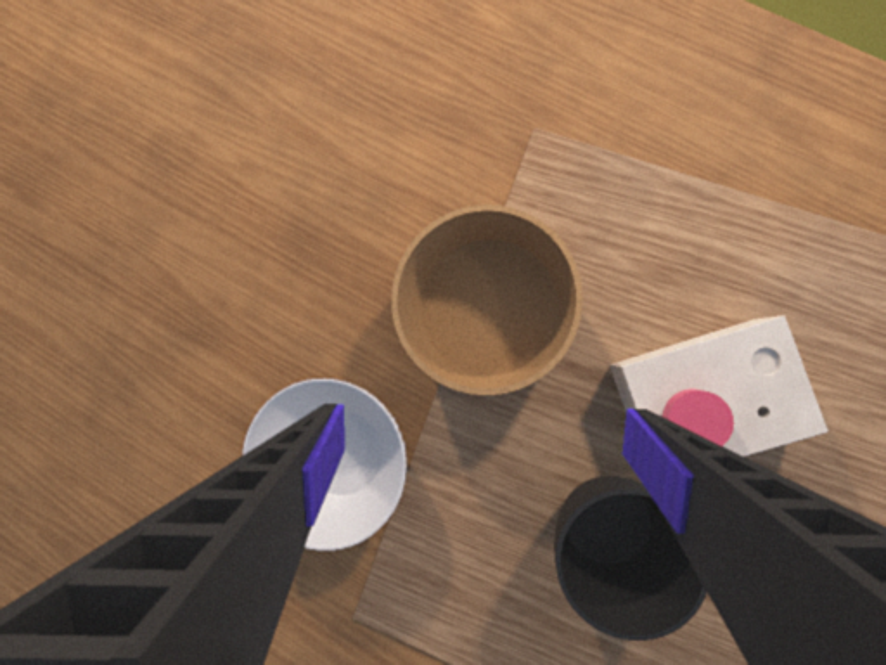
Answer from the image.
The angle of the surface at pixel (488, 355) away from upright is 90°.
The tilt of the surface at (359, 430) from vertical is 89°.
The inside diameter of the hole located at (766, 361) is 17 mm.
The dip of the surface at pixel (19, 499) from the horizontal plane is 0°.
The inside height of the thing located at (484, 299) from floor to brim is 56 mm.
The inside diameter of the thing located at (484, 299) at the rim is 107 mm.
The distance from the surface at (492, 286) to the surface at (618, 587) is 210 mm.
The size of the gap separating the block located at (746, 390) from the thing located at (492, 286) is 35 mm.
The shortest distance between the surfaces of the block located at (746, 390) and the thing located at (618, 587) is 7 mm.
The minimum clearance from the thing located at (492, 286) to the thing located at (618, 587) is 69 mm.
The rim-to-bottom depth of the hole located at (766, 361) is 4 mm.
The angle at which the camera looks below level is 82°.
